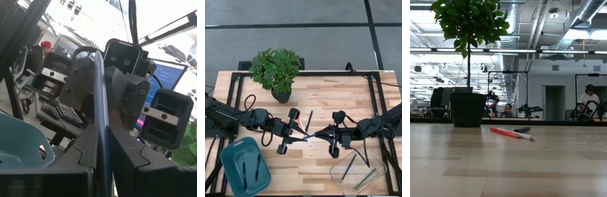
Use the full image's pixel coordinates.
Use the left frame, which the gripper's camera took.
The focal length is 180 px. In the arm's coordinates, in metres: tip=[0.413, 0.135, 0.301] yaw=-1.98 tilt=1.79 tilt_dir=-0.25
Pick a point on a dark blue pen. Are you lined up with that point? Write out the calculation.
Dark blue pen: at (98, 109)
Going straight down, the gripper lands at: (102, 129)
Offset right in the picture ≈ -0.008 m
Offset up in the picture ≈ 0.005 m
Picture right, in the arm's axes = (cos(yaw), sin(yaw)) = (cos(-1.98), sin(-1.98)) = (-0.398, -0.917)
Picture up, in the arm's axes = (-sin(yaw), cos(yaw)) = (0.917, -0.398)
Move = offset right × picture right + offset up × picture up = -0.008 × (-0.398, -0.917) + 0.005 × (0.917, -0.398) = (0.008, 0.005) m
Goal = tip + move = (0.413, 0.135) + (0.008, 0.005) = (0.421, 0.140) m
Length of the move = √(0.008² + 0.005²) = 0.009 m
Lined up (within 0.02 m)? 0.009 < 0.02, so yes
